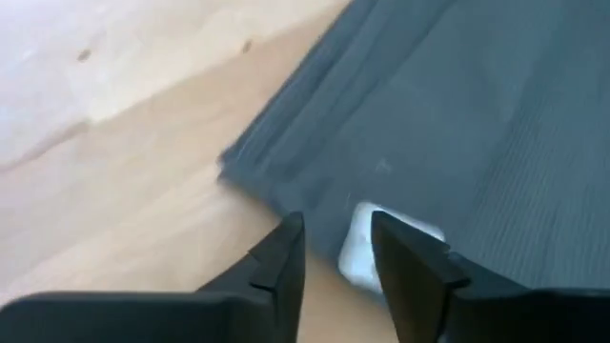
Between the tag at 361,250 and the spot at 50,31, the distance is 19.8 centimeters.
Measured point to point, the spot at 239,161 and the spot at 393,293 are 10.9 centimeters apart.
The photo places the tag at 361,250 at a depth of 15.7 centimeters.
In the real scene, the spot at 179,183 and the spot at 133,66 are separated by 6.9 centimeters, point to point.
Between the spot at 198,175 and the spot at 164,193, the distance is 1.9 centimeters.
